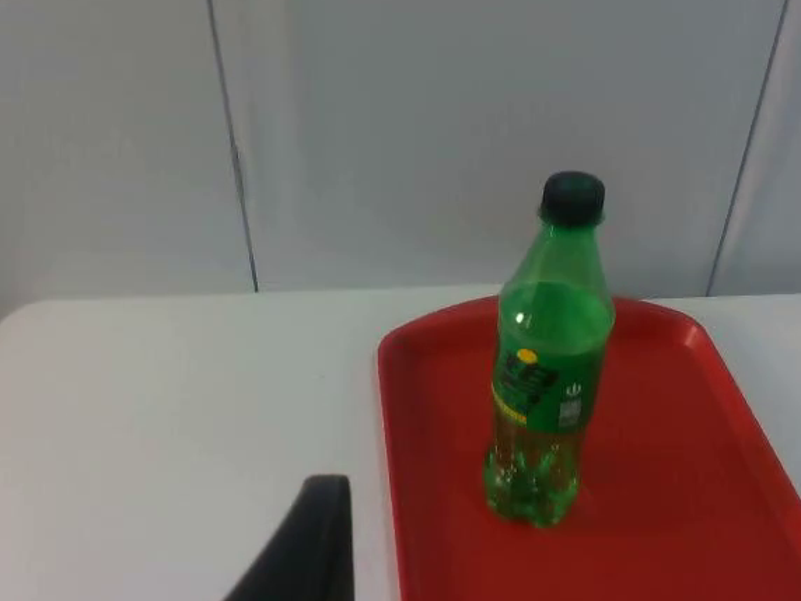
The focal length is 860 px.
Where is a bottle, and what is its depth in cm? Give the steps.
Location: (555, 306)
Edges: (498, 344), (604, 353)
Apparent size = √((604 - 498)² + (353 - 344)²) = 106 px
Physical size ≈ 5.5 cm
Distance = focal length × physical size / apparent size = 860 × 5.5 / 106 = 44.6 cm
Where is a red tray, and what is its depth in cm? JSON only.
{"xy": [688, 523], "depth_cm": 54.2}
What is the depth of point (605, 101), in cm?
63.4
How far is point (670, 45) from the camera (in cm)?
60.8
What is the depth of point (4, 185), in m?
0.66
